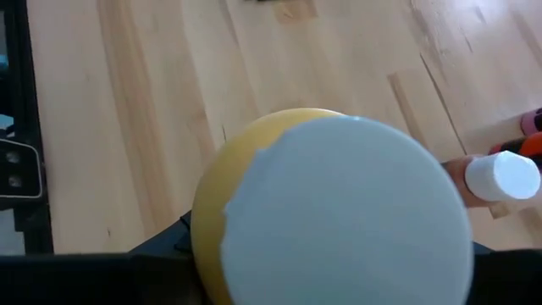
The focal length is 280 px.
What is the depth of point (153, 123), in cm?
24.3
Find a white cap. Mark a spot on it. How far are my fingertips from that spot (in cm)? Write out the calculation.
Where the fingertips would meet: at (296, 196), depth ≈ 10.9 cm
White cap: at (347, 213), depth ≈ 5.2 cm
Ahead = object depth − fingertip depth = 5.2 − 10.9 = -5.7 cm
Right of the fingertips ≈ 0.4 cm
Down from the fingertips ≈ -0.6 cm
Straight-line distance = √(ahead² + right² + down²) = √((-5.7)² + 0.4² + (-0.6)²) = 5.7 cm
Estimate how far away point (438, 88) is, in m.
0.268
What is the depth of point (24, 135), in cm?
23.1
